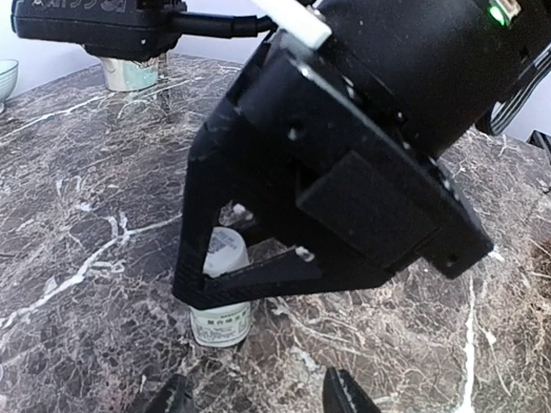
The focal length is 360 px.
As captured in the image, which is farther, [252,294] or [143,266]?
[143,266]

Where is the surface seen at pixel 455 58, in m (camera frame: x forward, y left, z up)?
(0.069, -0.041, 0.032)

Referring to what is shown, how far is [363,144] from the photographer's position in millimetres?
59

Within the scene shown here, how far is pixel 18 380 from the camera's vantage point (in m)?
0.127

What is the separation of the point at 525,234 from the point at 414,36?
0.852 feet

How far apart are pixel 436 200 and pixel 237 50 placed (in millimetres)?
637

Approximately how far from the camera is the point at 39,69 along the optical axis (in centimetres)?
46.6

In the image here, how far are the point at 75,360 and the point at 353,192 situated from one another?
0.510 feet

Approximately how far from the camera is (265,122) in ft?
0.192

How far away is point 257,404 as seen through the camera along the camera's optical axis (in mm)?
141

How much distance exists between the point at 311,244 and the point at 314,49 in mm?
47

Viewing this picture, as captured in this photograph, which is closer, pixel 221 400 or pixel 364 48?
pixel 364 48

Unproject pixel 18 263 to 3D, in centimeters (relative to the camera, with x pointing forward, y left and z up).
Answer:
(18.5, 16.0, -3.7)

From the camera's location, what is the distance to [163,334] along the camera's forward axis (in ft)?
0.540

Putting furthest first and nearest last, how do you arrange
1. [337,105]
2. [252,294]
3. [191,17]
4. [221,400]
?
1. [221,400]
2. [252,294]
3. [191,17]
4. [337,105]

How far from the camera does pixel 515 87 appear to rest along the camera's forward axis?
77 millimetres

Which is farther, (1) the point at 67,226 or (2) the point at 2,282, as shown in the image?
(1) the point at 67,226

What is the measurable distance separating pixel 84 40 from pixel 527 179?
40.8 cm

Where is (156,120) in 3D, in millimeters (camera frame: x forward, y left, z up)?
(356, 124, 90)

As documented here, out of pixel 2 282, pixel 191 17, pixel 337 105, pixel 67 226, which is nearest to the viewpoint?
pixel 337 105

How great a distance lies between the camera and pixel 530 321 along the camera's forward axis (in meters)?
0.181

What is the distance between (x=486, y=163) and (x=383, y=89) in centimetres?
33.6

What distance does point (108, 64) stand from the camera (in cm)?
39.9
